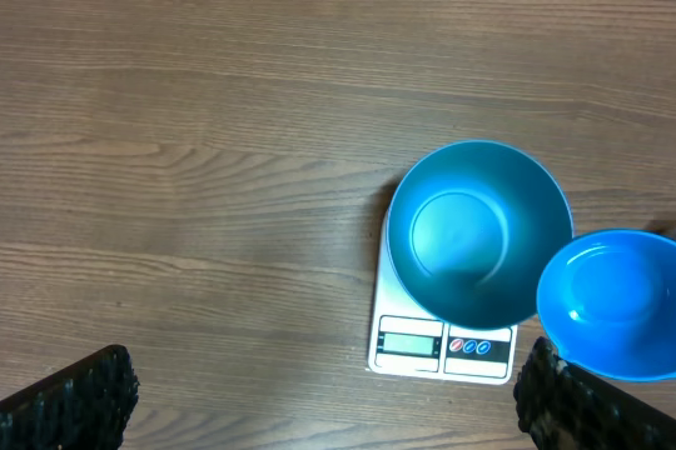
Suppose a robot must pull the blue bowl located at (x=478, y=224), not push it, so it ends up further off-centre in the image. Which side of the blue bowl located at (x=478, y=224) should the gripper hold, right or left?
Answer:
Right.
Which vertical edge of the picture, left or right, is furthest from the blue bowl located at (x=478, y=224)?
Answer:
Left.
